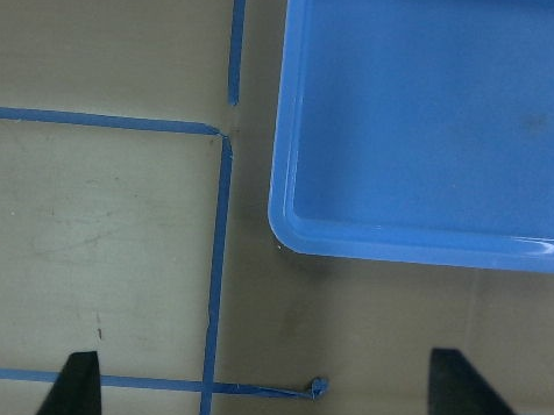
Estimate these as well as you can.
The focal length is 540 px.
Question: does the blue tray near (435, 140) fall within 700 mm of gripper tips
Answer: yes

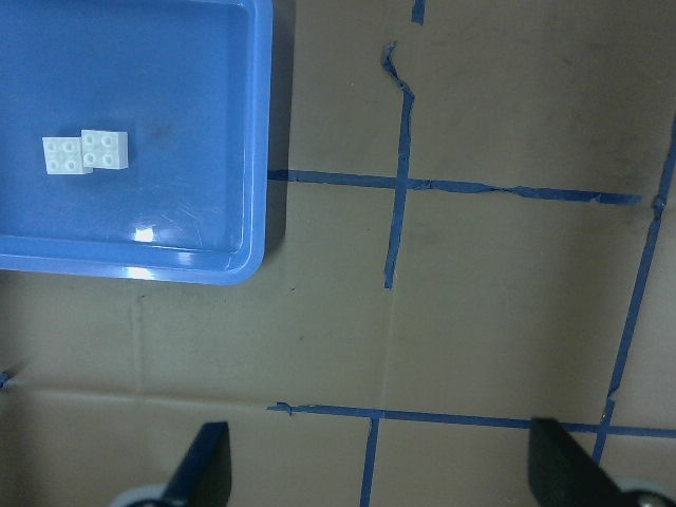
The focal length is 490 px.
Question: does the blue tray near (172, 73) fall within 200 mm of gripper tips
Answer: no

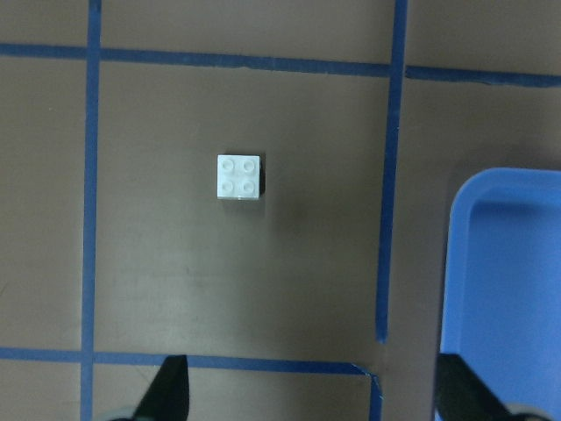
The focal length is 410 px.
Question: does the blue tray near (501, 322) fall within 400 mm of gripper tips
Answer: yes

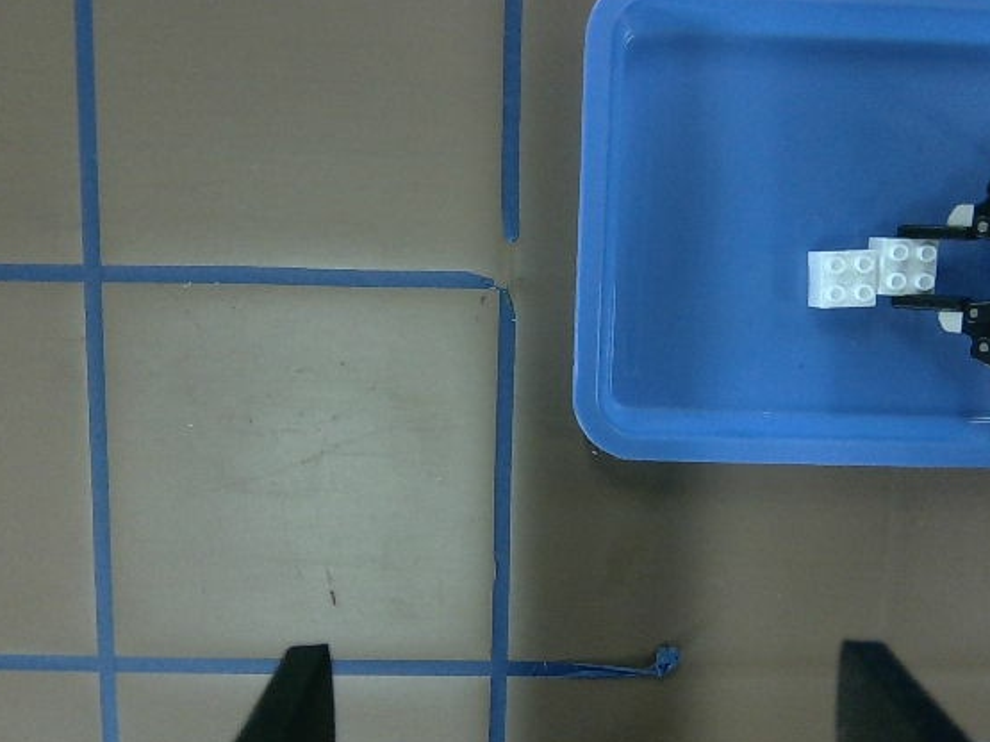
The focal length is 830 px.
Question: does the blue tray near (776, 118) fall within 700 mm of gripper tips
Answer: yes

